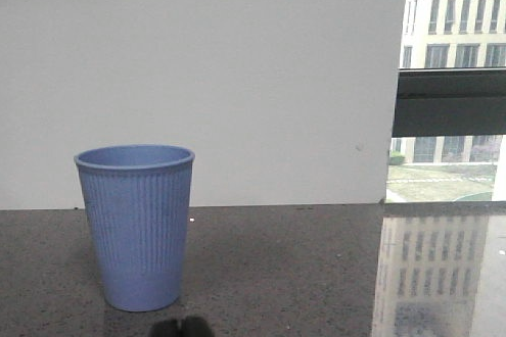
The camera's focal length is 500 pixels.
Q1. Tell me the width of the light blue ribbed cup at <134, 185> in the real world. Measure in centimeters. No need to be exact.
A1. 6 centimeters

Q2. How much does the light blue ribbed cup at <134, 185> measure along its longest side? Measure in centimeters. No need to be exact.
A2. Around 12 centimeters long.

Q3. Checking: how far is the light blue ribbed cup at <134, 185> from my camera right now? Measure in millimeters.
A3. Around 306 millimeters.

